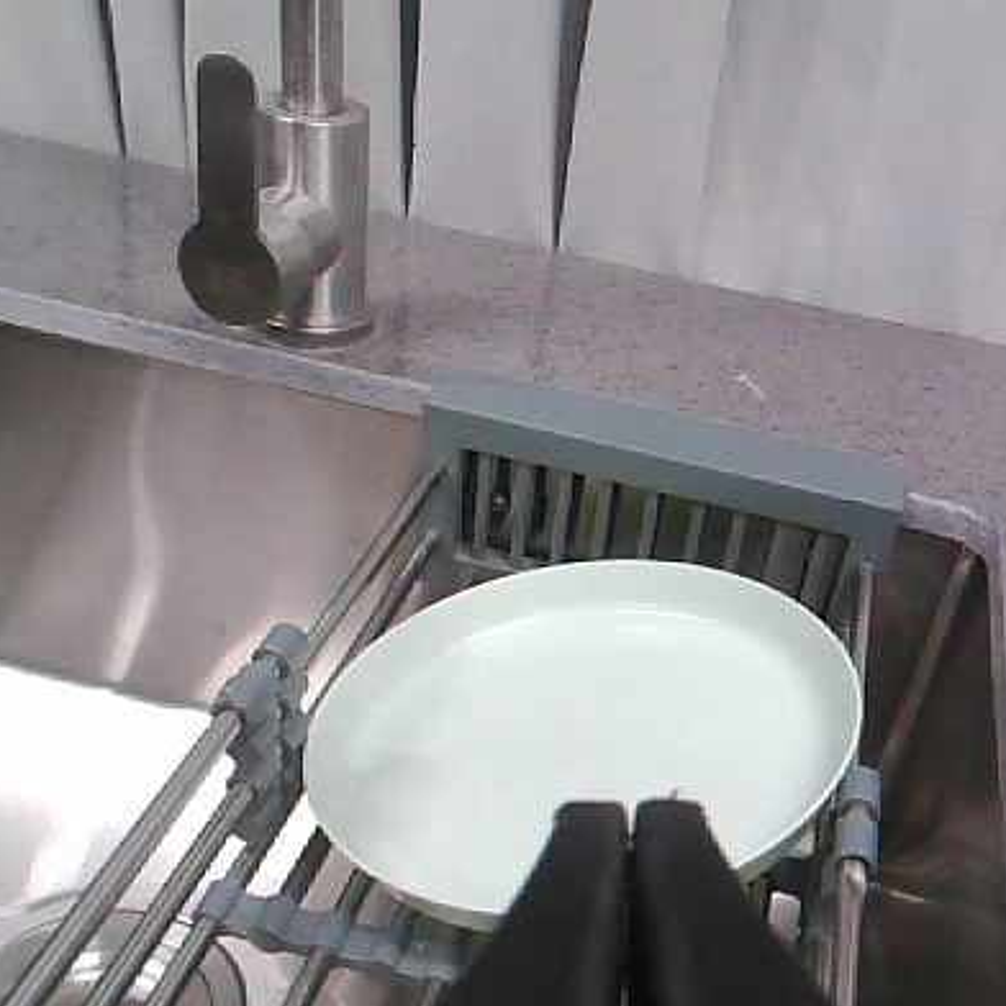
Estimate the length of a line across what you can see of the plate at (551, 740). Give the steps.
Actual size ≈ 18.0 cm
Endpoints: (309, 786), (859, 683)
Apparent size = √((859 - 309)² + (786 - 683)²) = 560 px
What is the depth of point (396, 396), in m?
0.522
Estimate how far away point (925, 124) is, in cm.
59.4
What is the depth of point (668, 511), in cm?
51.0
